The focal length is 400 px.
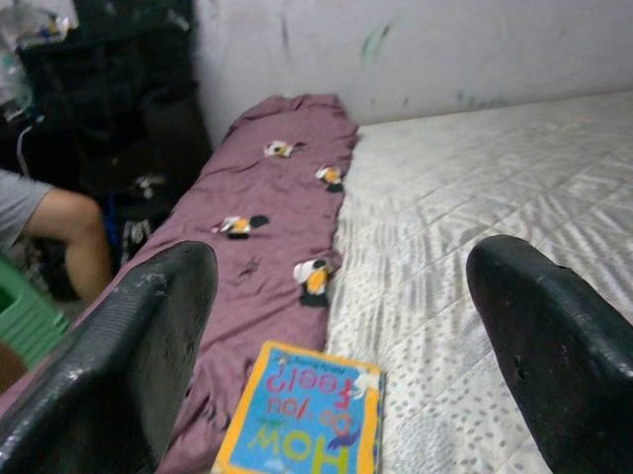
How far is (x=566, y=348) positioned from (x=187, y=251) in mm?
73

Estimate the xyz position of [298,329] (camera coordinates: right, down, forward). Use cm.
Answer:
(-3.0, 13.4, 59.1)

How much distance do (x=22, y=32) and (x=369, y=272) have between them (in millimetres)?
1345

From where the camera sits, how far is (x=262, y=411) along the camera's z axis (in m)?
0.457

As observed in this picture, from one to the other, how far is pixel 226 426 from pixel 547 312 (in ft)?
1.487

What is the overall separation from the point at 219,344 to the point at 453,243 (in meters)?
0.443

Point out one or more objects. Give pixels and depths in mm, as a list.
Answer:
- book [302, 410]: 465 mm

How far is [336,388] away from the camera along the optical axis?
0.494 metres

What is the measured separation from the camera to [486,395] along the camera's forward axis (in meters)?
0.466

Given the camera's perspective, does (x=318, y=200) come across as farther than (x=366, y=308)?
Yes

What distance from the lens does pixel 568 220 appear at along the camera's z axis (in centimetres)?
73.0

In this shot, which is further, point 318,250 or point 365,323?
point 318,250

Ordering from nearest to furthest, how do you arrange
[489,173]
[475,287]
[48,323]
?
[475,287] < [489,173] < [48,323]

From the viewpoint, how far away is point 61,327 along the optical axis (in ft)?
3.888

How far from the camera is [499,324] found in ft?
0.286

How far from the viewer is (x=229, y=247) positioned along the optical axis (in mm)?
846

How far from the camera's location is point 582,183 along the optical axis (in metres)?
0.836

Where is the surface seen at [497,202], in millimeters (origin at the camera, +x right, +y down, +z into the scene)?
(371, -73, 830)
